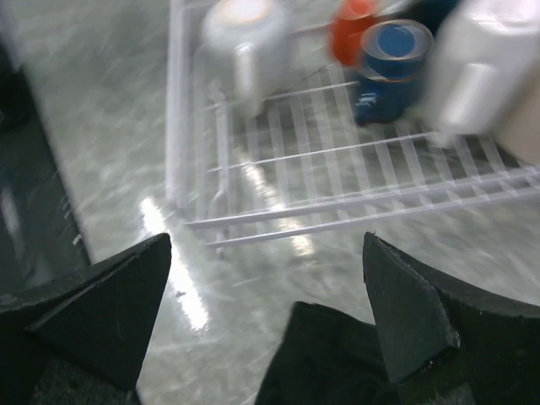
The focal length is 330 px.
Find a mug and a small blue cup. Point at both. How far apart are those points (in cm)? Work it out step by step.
Mug: at (246, 41), depth ≈ 31.0 cm
Small blue cup: at (396, 45), depth ≈ 28.6 cm
Gap across the image ≈ 13.4 cm
Depth gap = 31.0 − 28.6 = 2.4 cm
Straight-line distance = √(gap across the image² + depth gap²) = √(13.4² + 2.4²) = 13.6 cm
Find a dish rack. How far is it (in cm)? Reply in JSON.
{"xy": [295, 170], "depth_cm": 38.9}
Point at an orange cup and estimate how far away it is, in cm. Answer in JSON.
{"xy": [355, 16], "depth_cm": 34.1}
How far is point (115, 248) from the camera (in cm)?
37.1
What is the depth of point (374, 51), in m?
0.29
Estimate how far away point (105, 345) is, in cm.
9.4
